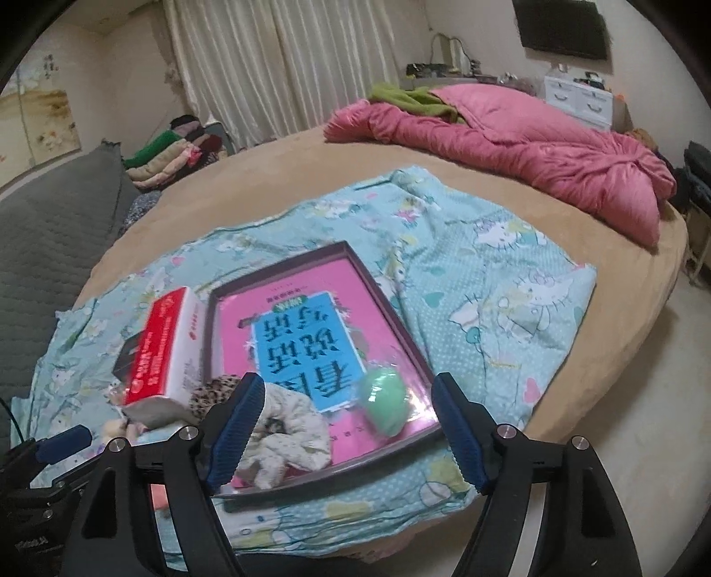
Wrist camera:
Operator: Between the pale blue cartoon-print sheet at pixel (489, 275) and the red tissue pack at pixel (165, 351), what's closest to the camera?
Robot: That would be the red tissue pack.
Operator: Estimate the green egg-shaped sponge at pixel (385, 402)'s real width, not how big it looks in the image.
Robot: My estimate is 4.2 cm.
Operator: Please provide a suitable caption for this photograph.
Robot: A robotic gripper is positioned before a tray of assorted items on a bed.
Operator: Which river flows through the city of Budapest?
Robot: The Danube.
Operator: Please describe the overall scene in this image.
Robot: The scene is a bedroom in which a large bed with a tan covering is partly overlaid by a light blue patterned cloth. A dark-rimmed tray with a pink base holds a green rounded object and a bunched pale fabric item, with a red and white box beside it. A pink quilt lies on the far part of the bed, and black gripper jaws with blue pads appear in the foreground.
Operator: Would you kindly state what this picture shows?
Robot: The picture shows a bedroom viewed from behind a pair of black and blue gripper jaws, with a tray, a box and bedding on a large bed.
